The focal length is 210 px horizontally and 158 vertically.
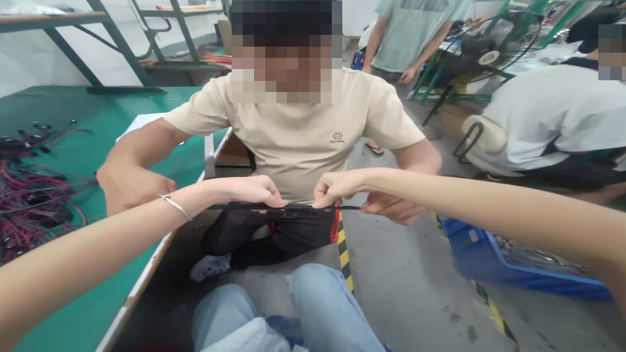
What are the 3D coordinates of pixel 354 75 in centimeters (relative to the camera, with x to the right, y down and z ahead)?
(10.1, -32.9, 50.5)

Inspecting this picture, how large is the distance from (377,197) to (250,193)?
194mm

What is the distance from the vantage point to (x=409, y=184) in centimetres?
24.9

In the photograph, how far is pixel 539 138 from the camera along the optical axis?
3.452ft

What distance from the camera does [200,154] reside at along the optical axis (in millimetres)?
700

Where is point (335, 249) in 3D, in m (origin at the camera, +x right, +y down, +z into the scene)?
(0.128, 0.586, 1.256)

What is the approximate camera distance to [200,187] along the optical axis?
0.746ft

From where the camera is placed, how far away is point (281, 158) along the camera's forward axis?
0.587 m

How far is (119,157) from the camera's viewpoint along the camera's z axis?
0.306m

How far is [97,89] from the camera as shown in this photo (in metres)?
1.013

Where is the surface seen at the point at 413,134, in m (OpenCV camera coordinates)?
(0.259, -0.144, 0.557)

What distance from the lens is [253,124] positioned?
532 millimetres

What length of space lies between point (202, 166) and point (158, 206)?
20.04 inches

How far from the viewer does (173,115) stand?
480mm

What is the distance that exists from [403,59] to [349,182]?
1.703 meters

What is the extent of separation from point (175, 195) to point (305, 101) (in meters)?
0.432

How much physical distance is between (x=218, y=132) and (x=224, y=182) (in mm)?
612
